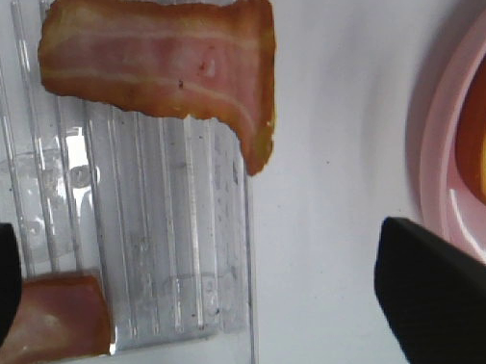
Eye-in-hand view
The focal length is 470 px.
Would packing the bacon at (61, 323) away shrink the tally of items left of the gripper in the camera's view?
yes

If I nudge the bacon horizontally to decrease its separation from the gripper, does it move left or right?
right

